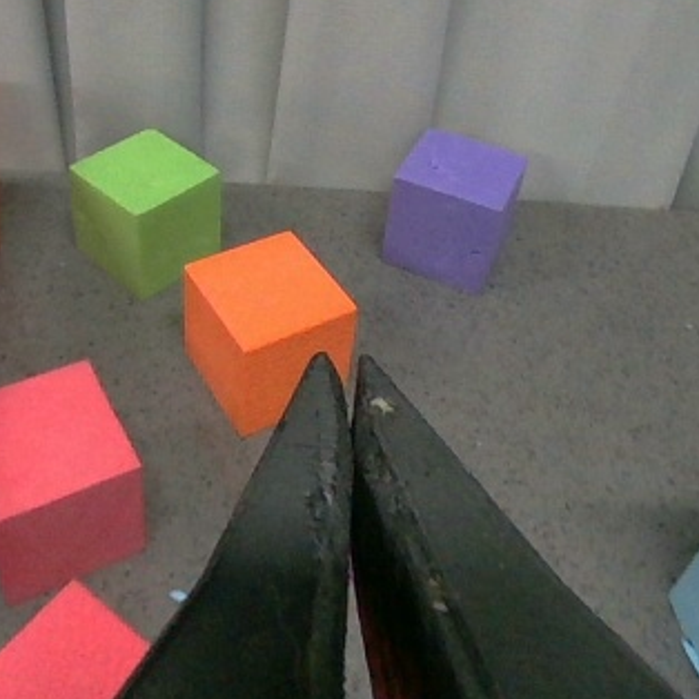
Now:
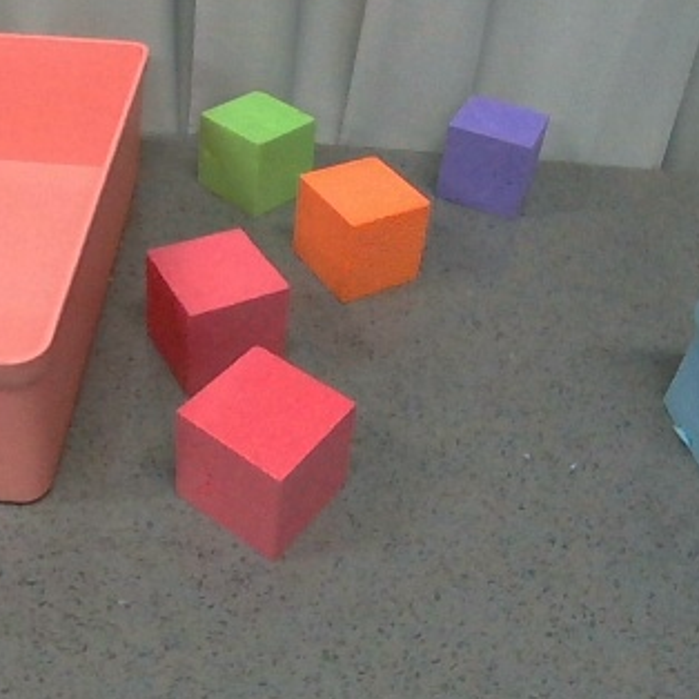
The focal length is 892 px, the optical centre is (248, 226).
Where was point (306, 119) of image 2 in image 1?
[207, 171]
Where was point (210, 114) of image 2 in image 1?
[80, 167]
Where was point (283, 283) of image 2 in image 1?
[131, 458]
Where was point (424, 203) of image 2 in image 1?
[345, 307]
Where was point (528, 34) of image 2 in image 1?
[502, 48]
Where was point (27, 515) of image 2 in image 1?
out of view
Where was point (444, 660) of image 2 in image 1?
out of view
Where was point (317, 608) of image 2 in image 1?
out of view
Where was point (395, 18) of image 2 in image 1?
[327, 33]
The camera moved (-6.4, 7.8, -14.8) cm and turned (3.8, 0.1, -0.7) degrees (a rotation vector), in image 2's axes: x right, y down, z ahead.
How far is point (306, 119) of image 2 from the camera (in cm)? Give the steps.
Match in image 1: (207, 171)
Lens distortion: small
Without the rotation = (207, 171) rotated by (-3.8, -0.1, 0.7) degrees = (206, 230)
Disparity in y = 230 - 119 = 111 px
Pixels from centre = 230 - 226 = 4 px
Depth = (focal length × move down - pixels from centre × move ahead) / disparity = (892 × 7.8 - 4 × (-14.8)) / 111 = (6957.6 - (-59.2)) / 111 = 7016.8 / 111 = 63.2 cm
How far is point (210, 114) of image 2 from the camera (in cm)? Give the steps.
Match in image 1: (80, 167)
Lens distortion: small
Without the rotation = (80, 167) rotated by (-3.8, -0.1, 0.7) degrees = (79, 224)
Disparity in x = 79 - 210 = -131 px
Pixels from centre = 79 - 248 = -169 px
Depth = (focal length × move right - pixels from centre × move ahead) / disparity = (892 × (-6.4) - (-169) × (-14.8)) / (-131) = (-5708.8 - 2501.2) / (-131) = -8210 / (-131) = 62.7 cm
